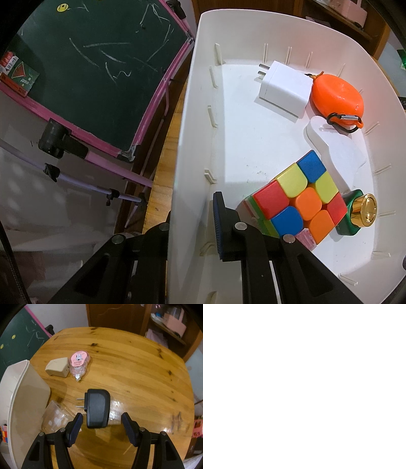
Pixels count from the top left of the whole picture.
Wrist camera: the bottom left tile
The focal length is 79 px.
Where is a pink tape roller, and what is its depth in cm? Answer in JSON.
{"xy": [79, 363], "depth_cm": 14.8}
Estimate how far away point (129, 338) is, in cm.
21.1
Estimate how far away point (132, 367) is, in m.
0.16
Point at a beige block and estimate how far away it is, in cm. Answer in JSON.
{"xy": [57, 367], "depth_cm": 14.0}
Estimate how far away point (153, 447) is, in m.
0.10
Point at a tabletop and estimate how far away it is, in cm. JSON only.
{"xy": [139, 374], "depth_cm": 15.5}
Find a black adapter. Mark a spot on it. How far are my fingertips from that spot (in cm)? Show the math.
Where the fingertips would meet: pixel (103, 415), depth ≈ 12.9 cm
Black adapter: pixel (97, 408), depth ≈ 10.8 cm
Forward = object depth − fingertip depth = 10.8 − 12.9 = -2.1 cm
Right of the fingertips ≈ -0.8 cm
Down from the fingertips ≈ -1.7 cm
Distance = √(forward² + right² + down²) = √((-2.1)² + (-0.8)² + (-1.7)²) = 2.8 cm
